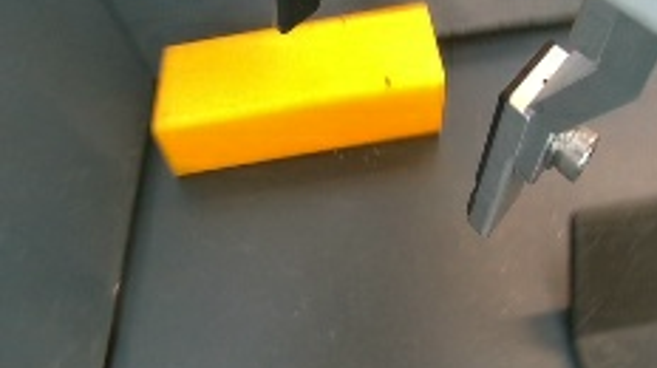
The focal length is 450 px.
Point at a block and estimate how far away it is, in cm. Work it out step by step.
Location: (361, 80)
Opposite edges: (153, 113), (441, 65)
Size in pixels = sqrt((441 - 153)^2 + (113 - 65)^2) = 292 px
Physical size: about 14.9 cm
Depth = focal length * physical size / size in pixels = 450 * 14.9 / 292 = 23.0 cm
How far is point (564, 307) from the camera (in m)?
0.20
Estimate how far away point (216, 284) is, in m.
0.21
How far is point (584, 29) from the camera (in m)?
0.09
